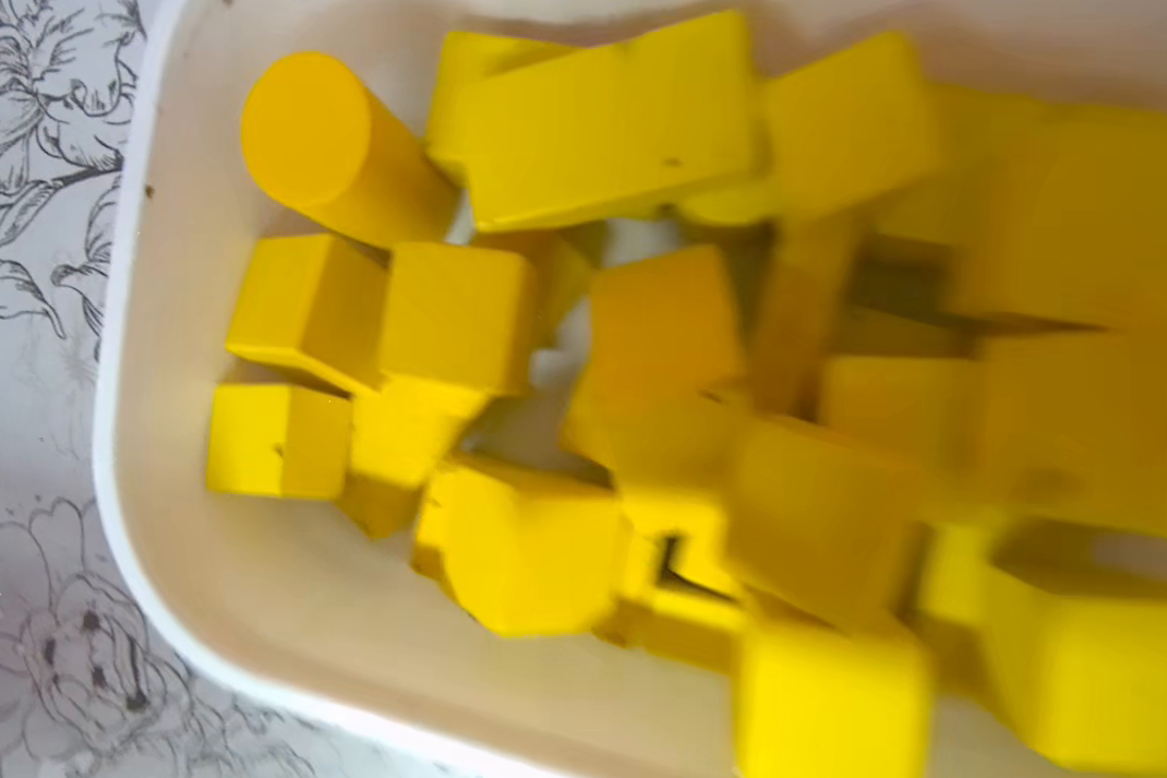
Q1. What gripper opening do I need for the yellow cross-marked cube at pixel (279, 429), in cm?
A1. roughly 3.3 cm

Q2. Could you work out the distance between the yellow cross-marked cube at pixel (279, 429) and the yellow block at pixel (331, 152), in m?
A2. roughly 0.061 m

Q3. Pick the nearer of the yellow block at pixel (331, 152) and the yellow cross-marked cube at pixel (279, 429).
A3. the yellow block

